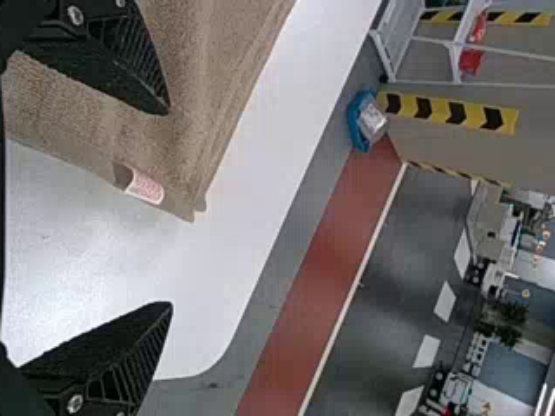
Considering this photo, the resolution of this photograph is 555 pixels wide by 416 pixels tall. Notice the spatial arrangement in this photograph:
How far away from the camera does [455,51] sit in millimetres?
1707

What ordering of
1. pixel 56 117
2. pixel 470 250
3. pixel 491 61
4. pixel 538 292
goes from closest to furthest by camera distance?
pixel 56 117
pixel 491 61
pixel 470 250
pixel 538 292

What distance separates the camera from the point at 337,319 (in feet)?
9.023

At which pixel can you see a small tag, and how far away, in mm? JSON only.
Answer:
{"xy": [144, 186], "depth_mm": 246}

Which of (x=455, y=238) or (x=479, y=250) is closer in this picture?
(x=455, y=238)

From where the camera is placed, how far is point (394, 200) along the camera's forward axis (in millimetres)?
3039

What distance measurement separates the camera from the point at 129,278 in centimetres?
29.3

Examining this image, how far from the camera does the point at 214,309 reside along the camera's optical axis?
374 mm

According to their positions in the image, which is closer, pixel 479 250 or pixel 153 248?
pixel 153 248

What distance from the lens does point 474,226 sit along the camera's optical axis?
6.256m

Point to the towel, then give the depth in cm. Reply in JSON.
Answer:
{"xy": [198, 96], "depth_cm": 28.8}

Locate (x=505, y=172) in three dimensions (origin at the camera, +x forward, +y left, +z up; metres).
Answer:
(2.209, -1.430, 0.223)

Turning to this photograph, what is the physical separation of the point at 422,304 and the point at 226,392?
3802 millimetres

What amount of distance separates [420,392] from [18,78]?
26.204 ft

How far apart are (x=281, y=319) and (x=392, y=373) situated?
327.4 centimetres

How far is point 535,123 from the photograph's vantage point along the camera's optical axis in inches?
67.02

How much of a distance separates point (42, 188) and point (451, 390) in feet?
30.184

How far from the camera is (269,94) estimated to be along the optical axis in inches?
13.78

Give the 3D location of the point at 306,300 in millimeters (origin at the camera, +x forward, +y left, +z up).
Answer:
(2262, -177, -558)
